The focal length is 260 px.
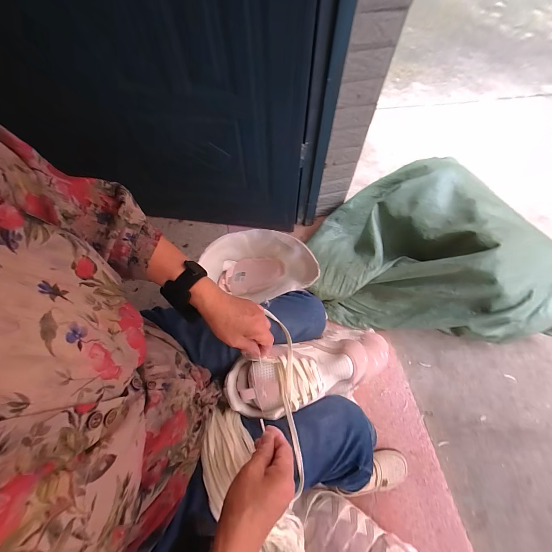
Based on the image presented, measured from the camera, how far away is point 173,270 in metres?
0.32

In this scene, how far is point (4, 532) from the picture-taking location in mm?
135

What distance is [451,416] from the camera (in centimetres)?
81.5

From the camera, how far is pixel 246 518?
23.8 centimetres

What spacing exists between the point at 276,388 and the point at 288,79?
62.0 centimetres

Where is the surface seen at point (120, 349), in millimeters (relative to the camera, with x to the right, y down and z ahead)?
(-139, 65, 231)

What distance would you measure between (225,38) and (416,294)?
2.684ft

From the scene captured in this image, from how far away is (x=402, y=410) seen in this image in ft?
2.63

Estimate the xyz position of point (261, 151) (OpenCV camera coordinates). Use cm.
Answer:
(-4.1, -35.7, 74.7)

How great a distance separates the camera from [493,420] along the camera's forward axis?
0.82m

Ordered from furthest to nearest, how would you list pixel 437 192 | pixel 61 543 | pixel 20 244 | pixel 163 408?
pixel 437 192 → pixel 163 408 → pixel 20 244 → pixel 61 543

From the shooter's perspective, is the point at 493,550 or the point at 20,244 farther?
the point at 493,550

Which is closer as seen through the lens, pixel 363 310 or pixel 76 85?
pixel 76 85

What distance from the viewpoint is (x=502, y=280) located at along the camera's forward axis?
69.0cm

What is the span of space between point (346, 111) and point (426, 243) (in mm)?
466

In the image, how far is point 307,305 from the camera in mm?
476

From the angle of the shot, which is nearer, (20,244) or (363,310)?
(20,244)

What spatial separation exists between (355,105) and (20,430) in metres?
0.88

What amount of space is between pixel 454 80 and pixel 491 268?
195.5cm

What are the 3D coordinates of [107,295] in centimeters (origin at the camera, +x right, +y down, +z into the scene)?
(-15.9, 1.9, 24.6)

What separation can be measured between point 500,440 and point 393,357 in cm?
38.4

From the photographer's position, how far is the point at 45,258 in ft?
0.66

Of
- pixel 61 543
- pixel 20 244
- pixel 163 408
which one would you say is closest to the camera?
pixel 61 543
